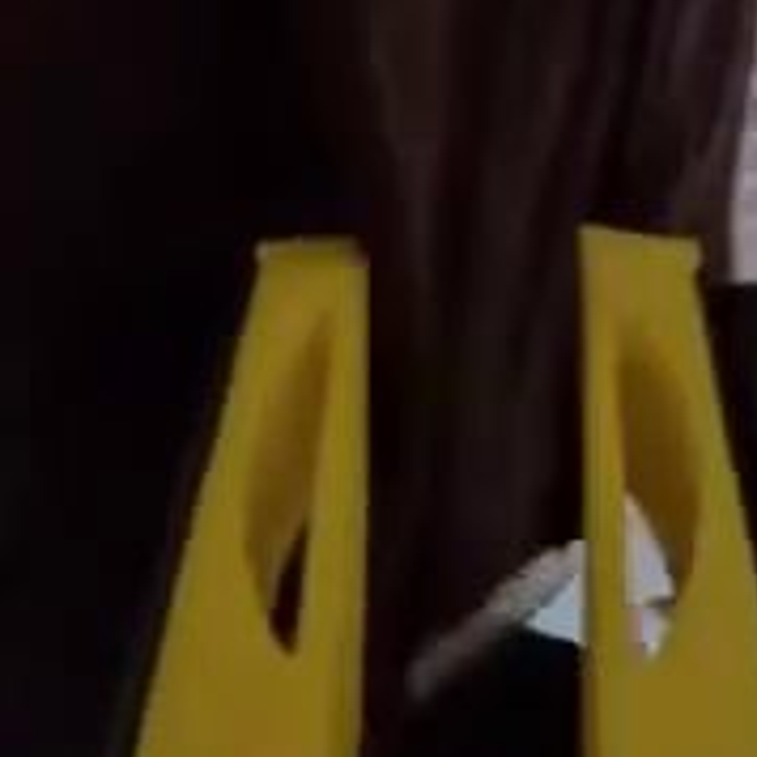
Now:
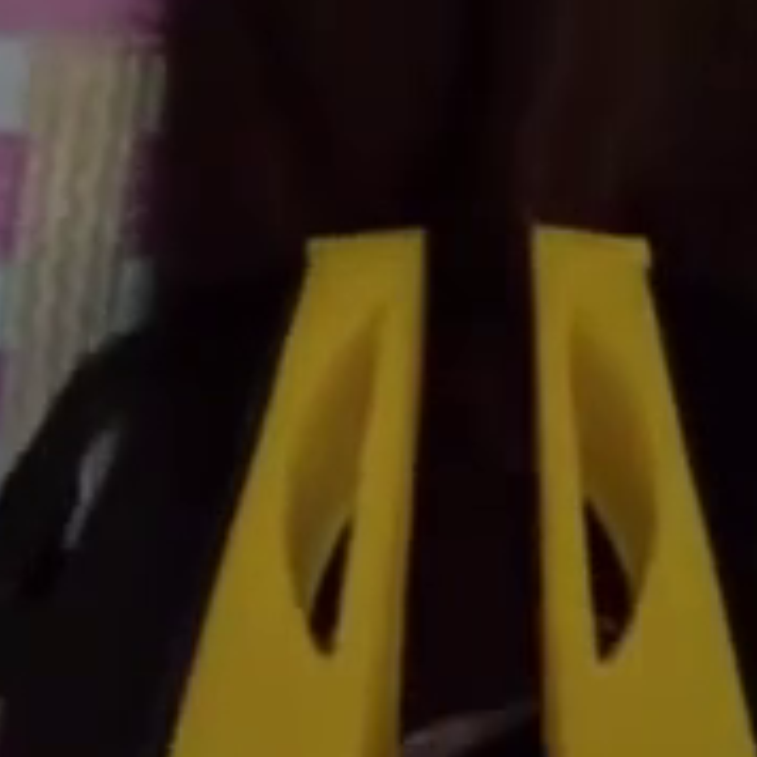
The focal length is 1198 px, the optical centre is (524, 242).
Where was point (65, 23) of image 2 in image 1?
out of view
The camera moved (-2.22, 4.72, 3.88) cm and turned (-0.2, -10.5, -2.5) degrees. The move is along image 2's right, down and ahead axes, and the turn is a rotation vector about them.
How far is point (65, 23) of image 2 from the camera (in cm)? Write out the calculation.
In image 1: out of view, so can't triangulate
Depth ≈ 14.0 cm
